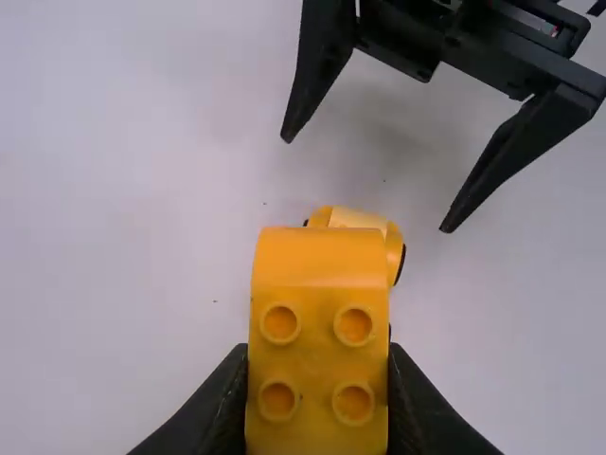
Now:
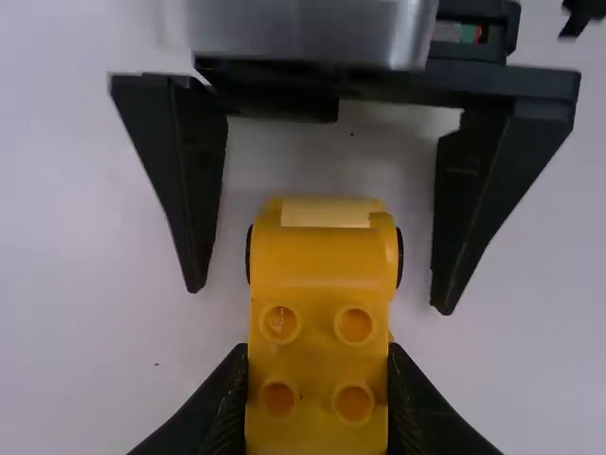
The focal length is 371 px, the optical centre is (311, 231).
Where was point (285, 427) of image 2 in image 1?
moved
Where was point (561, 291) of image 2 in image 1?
[517, 320]
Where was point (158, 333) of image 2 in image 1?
[220, 280]
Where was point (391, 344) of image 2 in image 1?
on the gripper
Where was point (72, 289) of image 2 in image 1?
[167, 237]
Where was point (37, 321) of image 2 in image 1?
[137, 253]
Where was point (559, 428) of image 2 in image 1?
[498, 418]
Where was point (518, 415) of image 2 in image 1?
[469, 401]
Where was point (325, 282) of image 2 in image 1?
moved
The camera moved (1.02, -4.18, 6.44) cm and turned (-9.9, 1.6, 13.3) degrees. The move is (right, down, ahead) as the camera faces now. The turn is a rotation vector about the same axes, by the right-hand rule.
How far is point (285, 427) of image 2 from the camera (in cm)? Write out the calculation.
Match in image 1: it moved, so can't triangulate
Depth by eye ~ 8.1 cm
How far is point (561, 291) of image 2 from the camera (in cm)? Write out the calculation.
Match in image 1: (517, 320)
Lens distortion: small
Without the rotation = (517, 320) rotated by (9.9, -1.6, -13.3) degrees = (508, 207)
Shift in y = 207 - 291 = -84 px
Pixels from centre = 207 - 231 = -24 px
Depth = (focal length * move down - pixels from centre * move ahead) / shift = (371 * (-4.18) - (-24) * 6.44) / (-84) = (-1550.78 - (-154.56)) / (-84) = -1396.22 / (-84) = 16.6 cm
